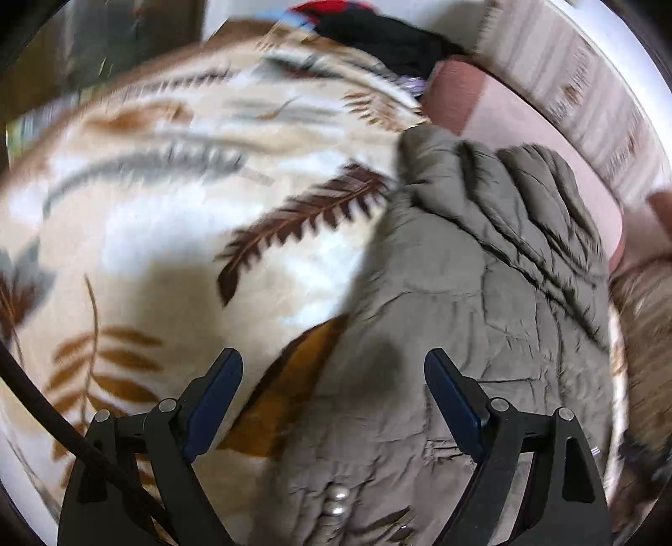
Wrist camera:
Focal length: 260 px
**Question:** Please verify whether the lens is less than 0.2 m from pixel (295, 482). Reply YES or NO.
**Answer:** YES

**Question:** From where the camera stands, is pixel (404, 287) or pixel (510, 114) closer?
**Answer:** pixel (404, 287)

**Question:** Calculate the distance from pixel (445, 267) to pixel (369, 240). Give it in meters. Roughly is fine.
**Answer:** 0.07

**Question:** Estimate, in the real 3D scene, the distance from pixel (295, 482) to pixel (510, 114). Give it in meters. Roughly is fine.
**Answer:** 0.69

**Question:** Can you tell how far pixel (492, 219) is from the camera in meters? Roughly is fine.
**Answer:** 0.22

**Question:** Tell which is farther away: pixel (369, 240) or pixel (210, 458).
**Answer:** pixel (369, 240)

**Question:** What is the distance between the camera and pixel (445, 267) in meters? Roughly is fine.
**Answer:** 0.19

